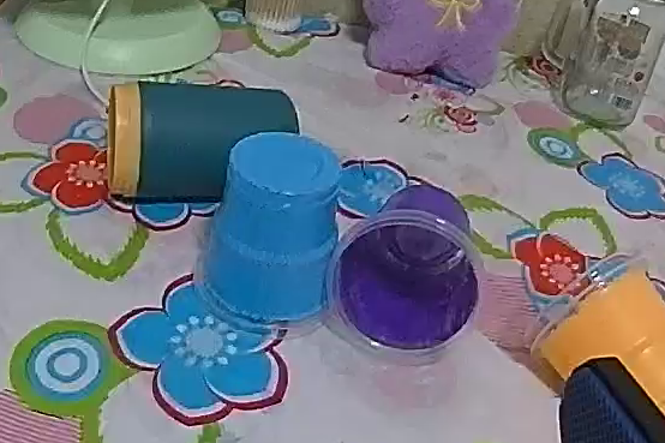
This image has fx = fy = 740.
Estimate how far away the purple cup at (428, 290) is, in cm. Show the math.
Physical span: about 7.2 cm
Edges: (363, 223), (464, 327)
Apparent span = sqrt((464 - 363)^2 + (327 - 223)^2) = 145 px
Depth = focal length * physical span / apparent span = 740 * 7.2 / 145 = 36.7 cm
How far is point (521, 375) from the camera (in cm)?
35.0
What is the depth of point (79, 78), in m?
0.552
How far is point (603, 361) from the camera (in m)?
0.101
